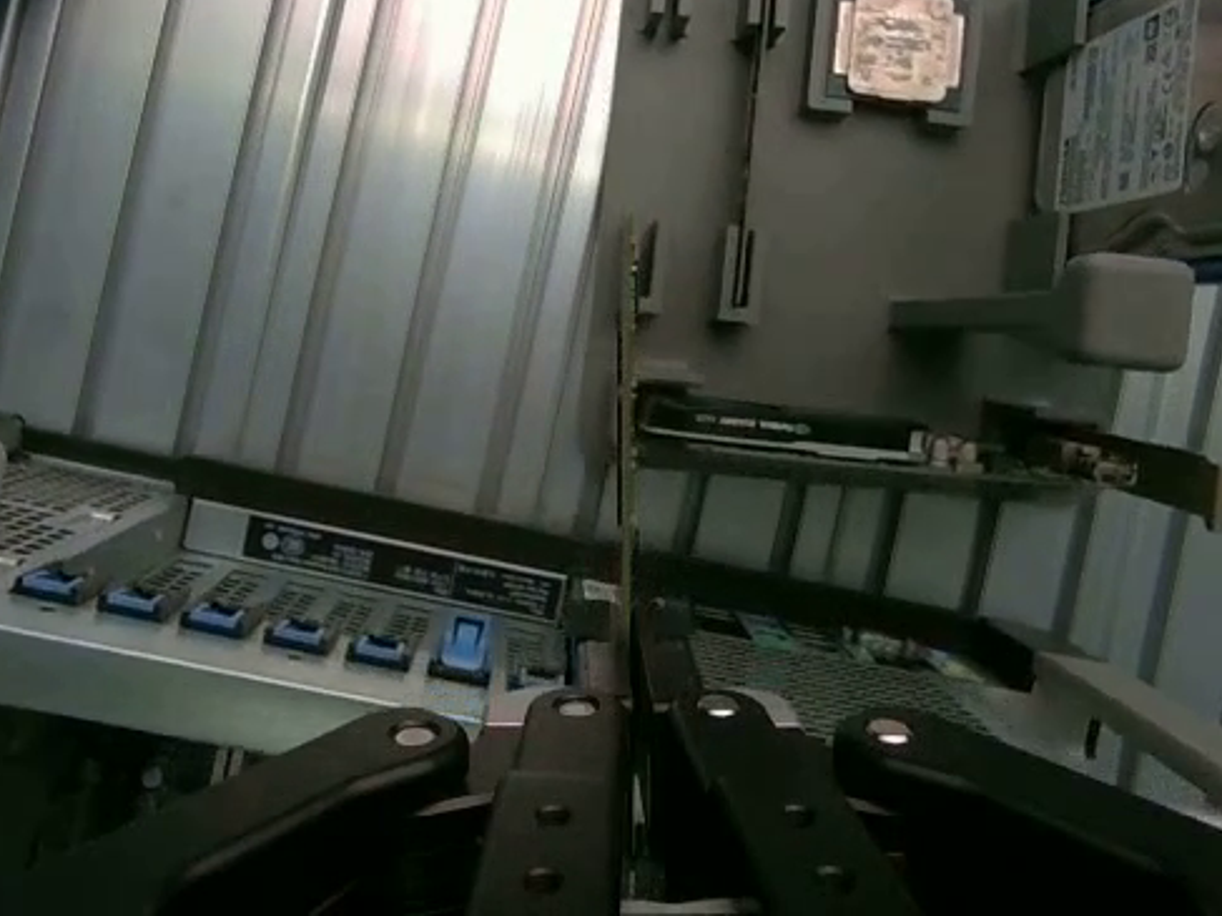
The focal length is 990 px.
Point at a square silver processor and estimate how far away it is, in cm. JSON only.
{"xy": [899, 36], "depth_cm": 37.5}
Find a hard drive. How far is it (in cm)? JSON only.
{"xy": [1213, 114], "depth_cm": 28.3}
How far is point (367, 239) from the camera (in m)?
0.387
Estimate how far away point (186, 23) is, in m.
0.384
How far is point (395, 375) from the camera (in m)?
0.385
